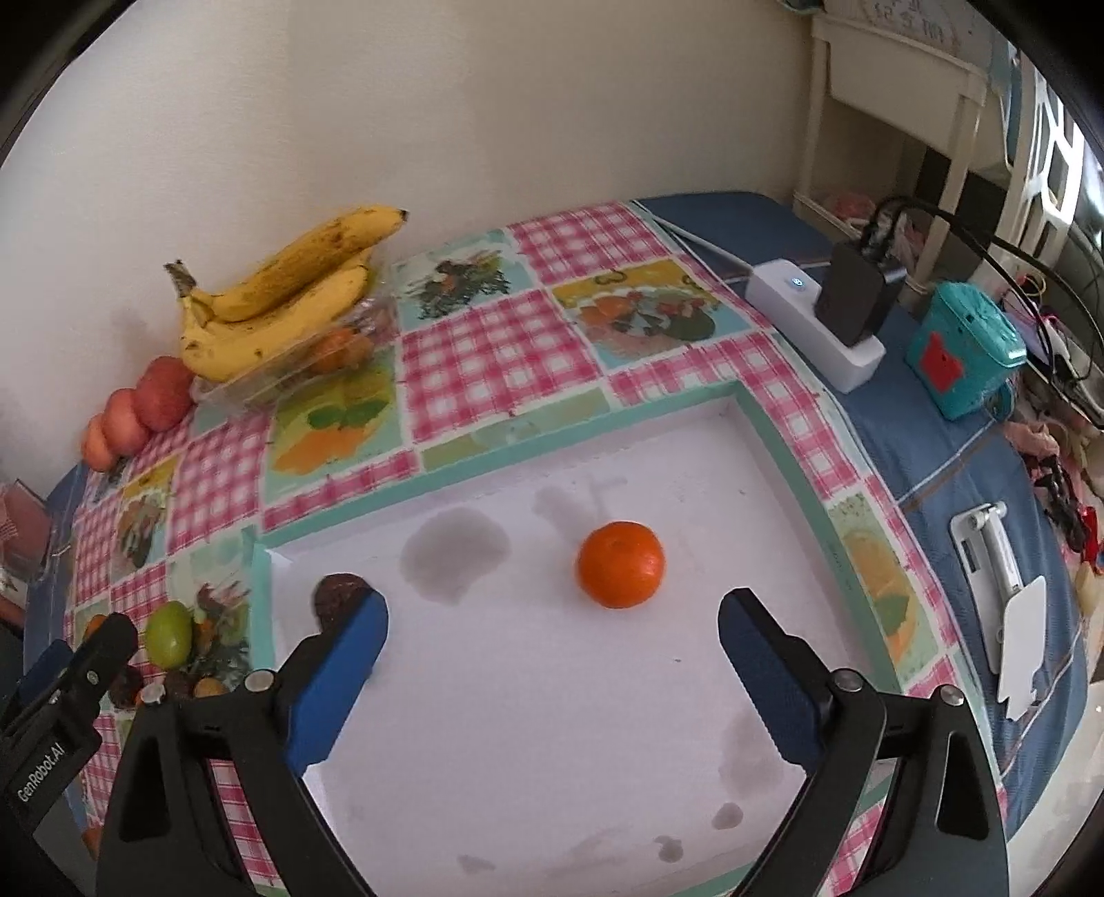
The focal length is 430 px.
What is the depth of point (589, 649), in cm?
18.4
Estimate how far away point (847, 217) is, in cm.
34.0
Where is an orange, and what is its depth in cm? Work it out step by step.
Pixel: (619, 565)
Edge pixels: (576, 564), (664, 564)
Size in pixels = 664 − 576 = 88 px
Physical size ≈ 3.8 cm
Distance from the camera = focal length × physical size / size in pixels = 430 × 3.8 / 88 = 18.6 cm
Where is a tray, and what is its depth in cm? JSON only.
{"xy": [530, 740], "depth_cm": 16.6}
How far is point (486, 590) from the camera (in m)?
0.204
